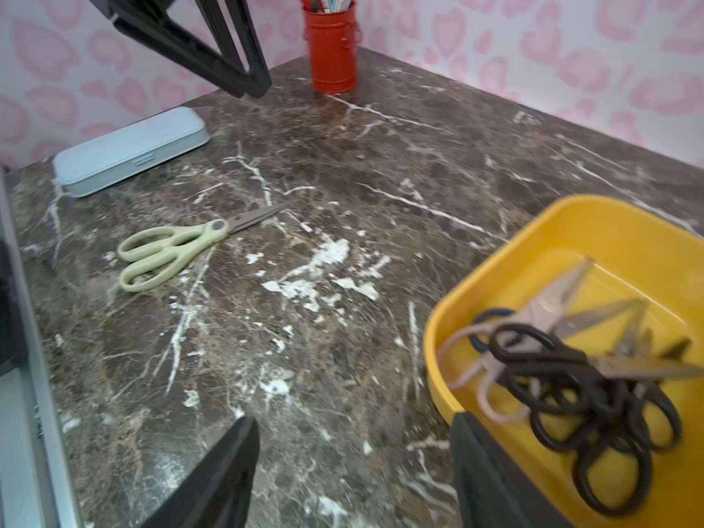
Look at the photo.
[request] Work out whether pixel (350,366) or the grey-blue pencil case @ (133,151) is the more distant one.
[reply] Checking pixel (350,366) against the grey-blue pencil case @ (133,151), the farther from the camera turns out to be the grey-blue pencil case @ (133,151).
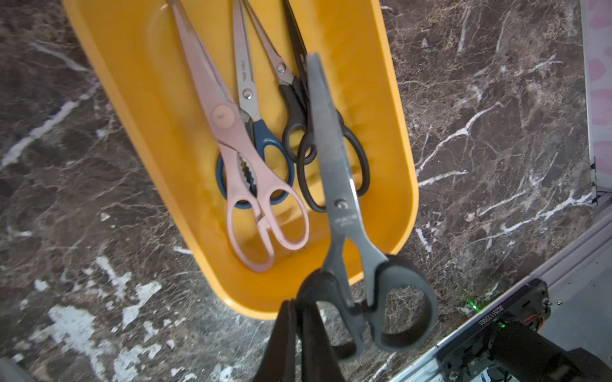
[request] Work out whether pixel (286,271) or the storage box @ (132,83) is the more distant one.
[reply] Checking pixel (286,271) against the storage box @ (132,83), the farther from the camera turns out to be pixel (286,271).
